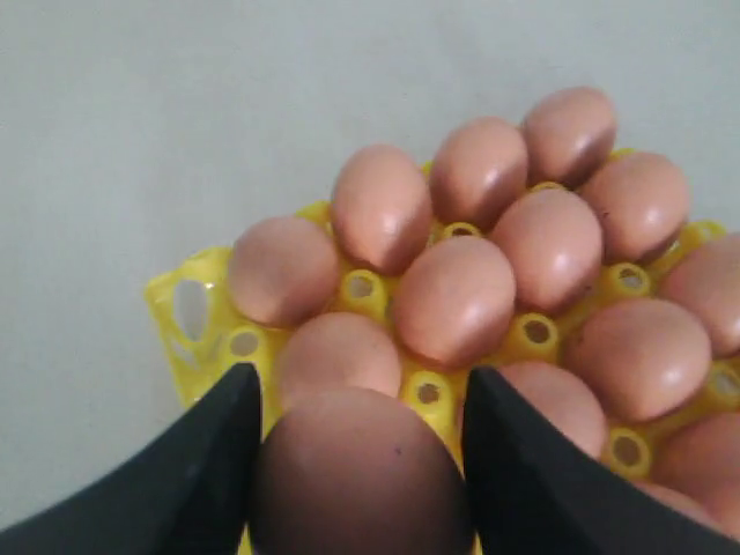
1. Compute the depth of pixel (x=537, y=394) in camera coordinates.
17.0 cm
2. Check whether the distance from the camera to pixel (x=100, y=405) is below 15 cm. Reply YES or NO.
NO
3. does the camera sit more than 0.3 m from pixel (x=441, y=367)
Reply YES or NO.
NO
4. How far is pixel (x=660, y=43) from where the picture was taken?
38.4 cm
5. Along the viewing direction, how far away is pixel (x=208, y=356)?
21.2 cm
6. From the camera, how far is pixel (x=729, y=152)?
32.8 cm
